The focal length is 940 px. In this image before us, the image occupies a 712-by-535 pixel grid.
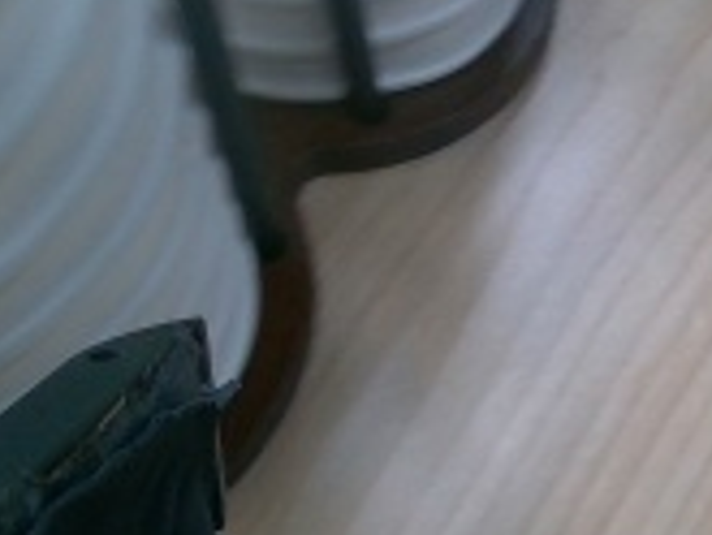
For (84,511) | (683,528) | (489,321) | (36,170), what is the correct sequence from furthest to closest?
(489,321) > (683,528) > (36,170) > (84,511)

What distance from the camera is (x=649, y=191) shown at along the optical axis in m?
0.204

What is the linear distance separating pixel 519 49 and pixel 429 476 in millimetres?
98

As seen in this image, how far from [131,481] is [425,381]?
11.3cm

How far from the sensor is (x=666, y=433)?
178 millimetres

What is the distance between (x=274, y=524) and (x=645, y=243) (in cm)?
9.7

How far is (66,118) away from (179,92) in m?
0.031

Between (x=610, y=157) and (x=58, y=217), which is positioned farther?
(x=610, y=157)

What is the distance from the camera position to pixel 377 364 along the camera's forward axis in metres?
0.191

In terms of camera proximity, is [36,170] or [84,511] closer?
[84,511]

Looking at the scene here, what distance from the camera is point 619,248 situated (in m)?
0.198

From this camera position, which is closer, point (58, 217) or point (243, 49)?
point (58, 217)

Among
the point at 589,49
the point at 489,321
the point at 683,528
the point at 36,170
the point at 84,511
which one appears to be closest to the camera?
the point at 84,511

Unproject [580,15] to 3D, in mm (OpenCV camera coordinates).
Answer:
(55, -62, 228)

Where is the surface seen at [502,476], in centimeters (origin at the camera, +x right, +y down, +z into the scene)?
(2.8, 4.1, 17.8)

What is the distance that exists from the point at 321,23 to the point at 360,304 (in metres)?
0.055

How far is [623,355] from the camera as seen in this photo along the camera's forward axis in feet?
0.613

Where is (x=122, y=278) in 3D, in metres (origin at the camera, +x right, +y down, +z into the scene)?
(-0.030, 0.002, 0.133)

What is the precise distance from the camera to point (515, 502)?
0.175 m

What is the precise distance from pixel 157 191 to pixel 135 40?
0.067 ft

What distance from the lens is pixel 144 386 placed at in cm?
8.5

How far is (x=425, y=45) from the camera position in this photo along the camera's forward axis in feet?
0.646

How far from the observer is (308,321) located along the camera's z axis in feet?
0.623
